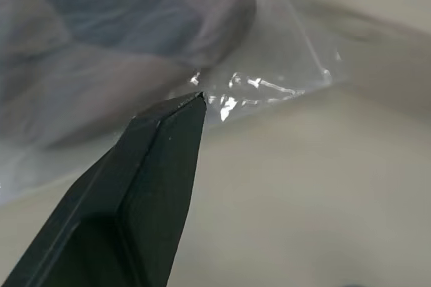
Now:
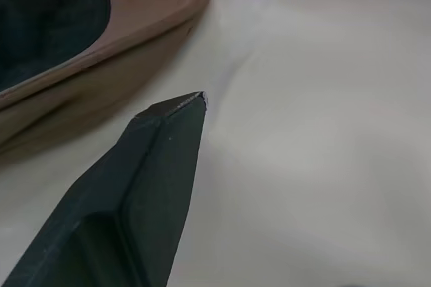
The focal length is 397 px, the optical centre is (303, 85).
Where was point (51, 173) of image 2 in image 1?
hidden
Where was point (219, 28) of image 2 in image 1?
[256, 141]
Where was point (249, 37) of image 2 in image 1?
[280, 150]
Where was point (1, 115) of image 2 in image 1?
hidden
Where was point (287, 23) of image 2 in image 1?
[308, 140]
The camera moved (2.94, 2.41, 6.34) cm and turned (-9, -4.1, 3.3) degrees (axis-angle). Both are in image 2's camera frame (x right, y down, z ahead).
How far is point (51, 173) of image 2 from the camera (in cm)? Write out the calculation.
In image 1: hidden, so can't triangulate
Depth by eye ≈ 14.7 cm
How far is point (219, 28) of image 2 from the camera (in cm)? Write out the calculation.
In image 1: (256, 141)
Lens distortion: small
Without the rotation = (256, 141) rotated by (9, 4.1, -3.3) degrees = (286, 80)
Shift in x = 286 - 219 = 67 px
Pixels from centre = 286 - 303 = -17 px
Depth = (focal length * move right - pixels from centre * move ahead) / shift = (397 * 2.94 - (-17) * 6.34) / 67 = (1167.18 - (-107.78)) / 67 = 1274.96 / 67 = 19.0 cm
